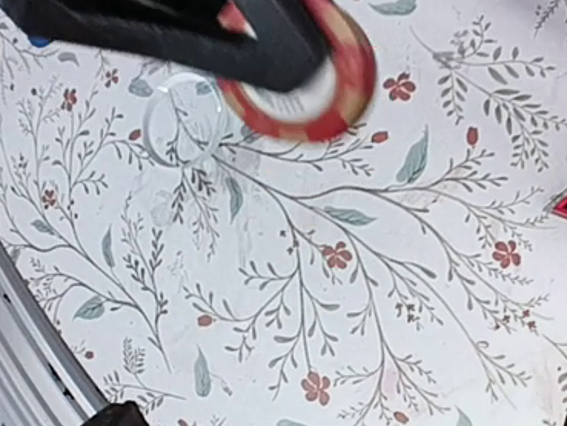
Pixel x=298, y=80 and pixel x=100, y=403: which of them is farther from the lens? pixel x=100, y=403
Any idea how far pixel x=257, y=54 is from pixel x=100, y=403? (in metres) 0.31 m
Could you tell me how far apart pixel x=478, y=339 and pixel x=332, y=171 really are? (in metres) 0.12 m
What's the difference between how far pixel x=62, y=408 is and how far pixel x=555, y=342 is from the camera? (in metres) 0.13 m
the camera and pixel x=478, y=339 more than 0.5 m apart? nope
